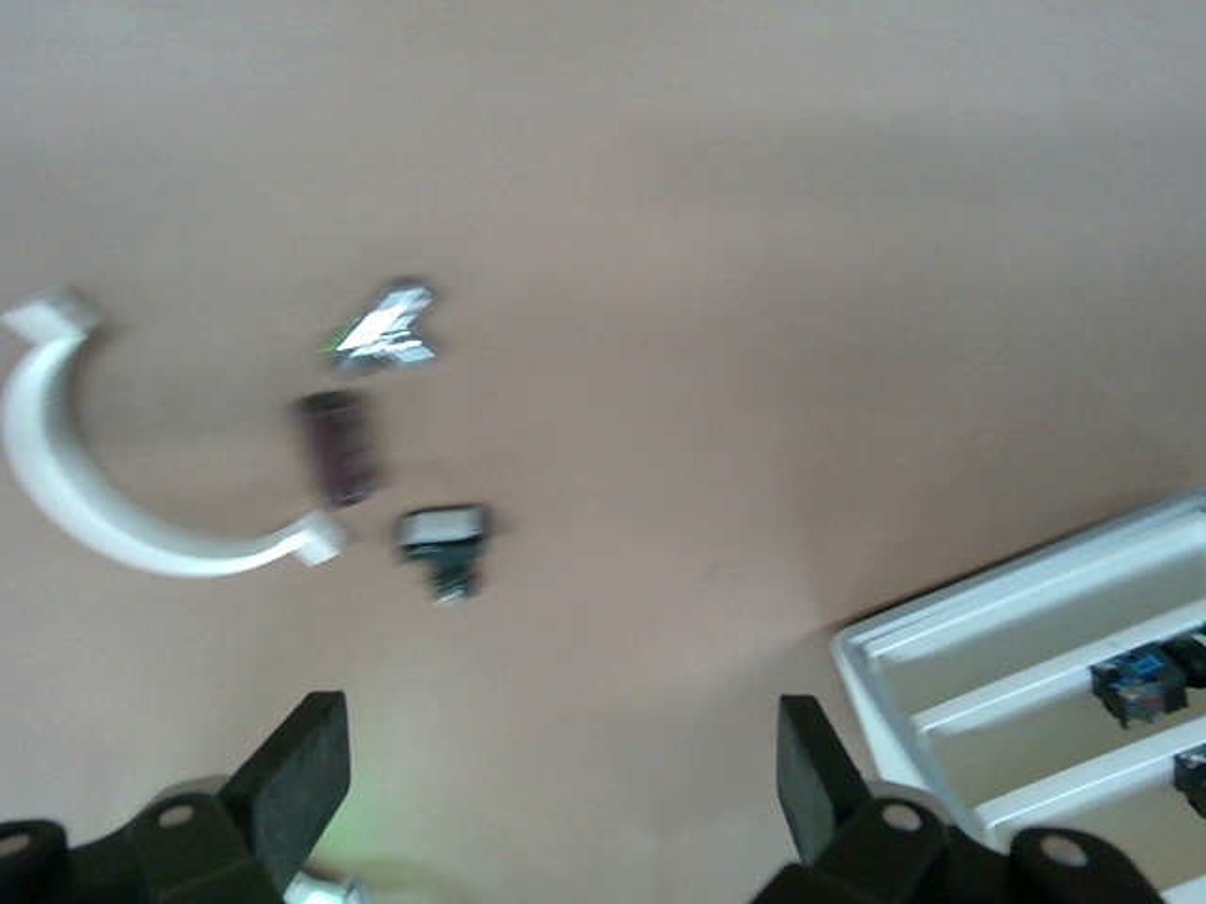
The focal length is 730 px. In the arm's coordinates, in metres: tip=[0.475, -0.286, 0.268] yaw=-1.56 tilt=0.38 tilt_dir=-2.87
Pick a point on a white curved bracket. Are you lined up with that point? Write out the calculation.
White curved bracket: at (51, 462)
Going straight down, the gripper lands at: (537, 357)
Gap right in the picture ≈ -0.269 m
Gap up in the picture ≈ -0.040 m
Picture right, in the arm's axes = (cos(yaw), sin(yaw)) = (cos(-1.56), sin(-1.56)) = (0.011, -1.000)
Picture up, in the arm's axes = (-sin(yaw), cos(yaw)) = (1.000, 0.011)
Move = gap right × picture right + gap up × picture up = -0.269 × (0.011, -1.000) + (-0.040) × (1.000, 0.011) = (-0.043, 0.269) m
New position = tip + move = (0.475, -0.286) + (-0.043, 0.269) = (0.432, -0.017) m
Length of the move = √((-0.043)² + 0.269²) = 0.272 m
Lined up (within 0.02 m)? 0.272 ≥ 0.02, so no
